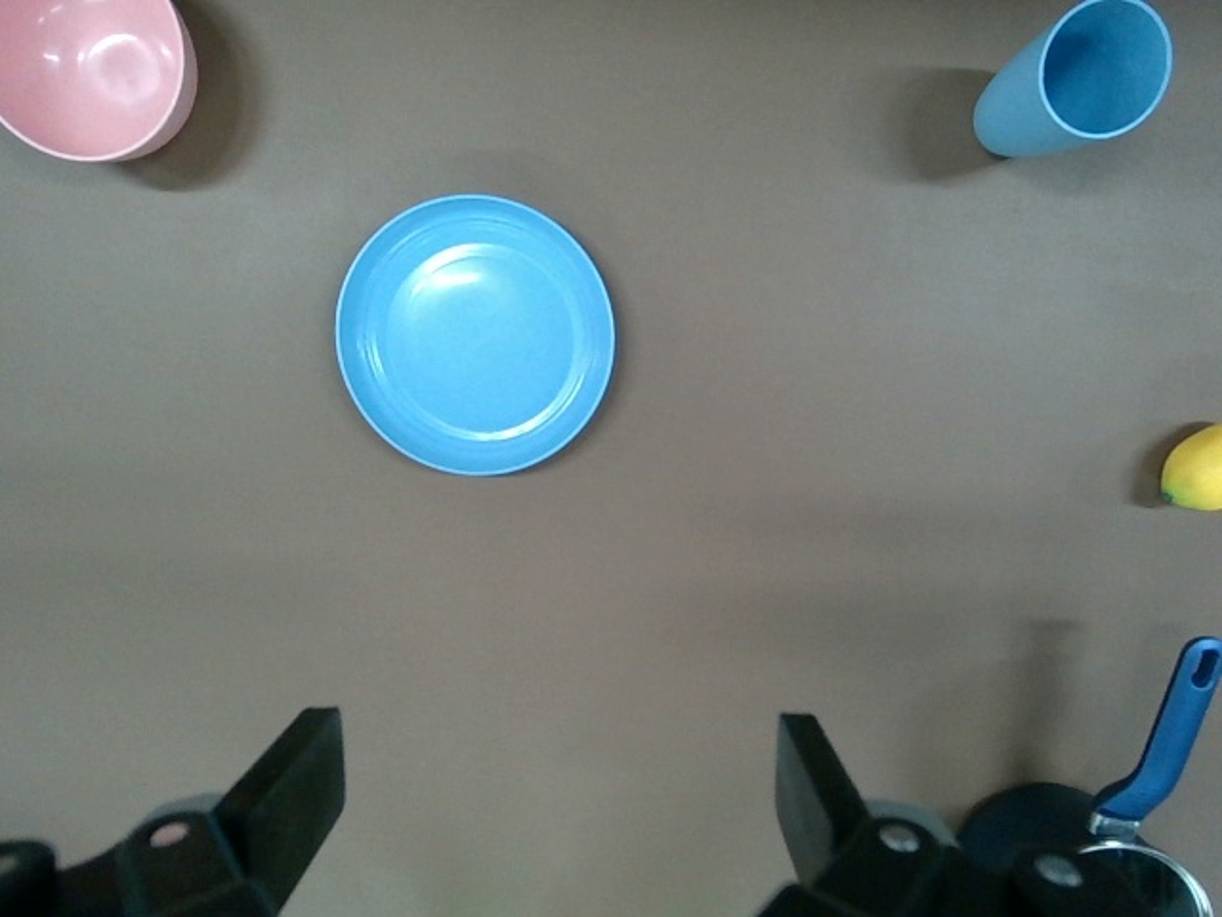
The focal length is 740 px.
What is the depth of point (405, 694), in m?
0.599
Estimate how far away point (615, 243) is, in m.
0.540
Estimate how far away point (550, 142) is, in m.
0.527
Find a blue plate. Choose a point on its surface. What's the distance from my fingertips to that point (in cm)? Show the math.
Where the fingertips would meet: pixel (567, 730), depth ≈ 16.4 cm
Blue plate: pixel (476, 333), depth ≈ 54.4 cm
Ahead = object depth − fingertip depth = 54.4 − 16.4 = 38.0 cm
Right of the fingertips ≈ -9.2 cm
Down from the fingertips ≈ -15.4 cm
Total distance = √(ahead² + right² + down²) = √(38.0² + (-9.2)² + (-15.4)²) = 42.0 cm
